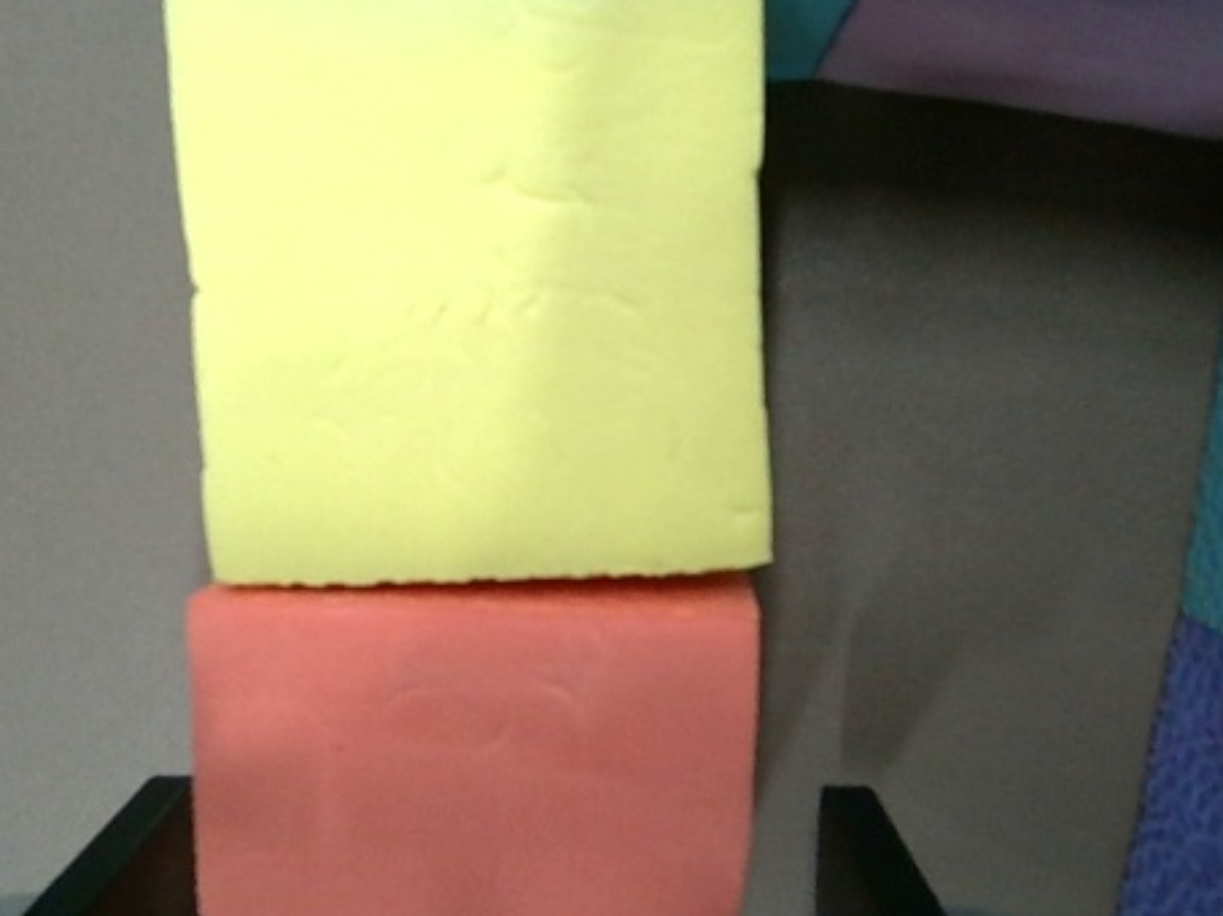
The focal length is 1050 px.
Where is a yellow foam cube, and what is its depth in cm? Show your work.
Pixel: (467, 162)
Edges: (194, 277), (756, 245)
Size in pixels = sqrt((756 - 194)^2 + (277 - 245)^2) = 563 px
Real size ≈ 5.6 cm
Depth = focal length * real size / size in pixels = 1050 * 5.6 / 563 = 10.4 cm
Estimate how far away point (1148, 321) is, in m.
0.155
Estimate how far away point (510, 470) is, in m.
0.104
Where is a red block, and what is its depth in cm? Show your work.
Pixel: (472, 796)
Edges: (197, 828), (750, 828)
Size in pixels = 750 - 197 = 553 px
Real size ≈ 5.8 cm
Depth = focal length * real size / size in pixels = 1050 * 5.8 / 553 = 11.0 cm
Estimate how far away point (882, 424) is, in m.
0.159
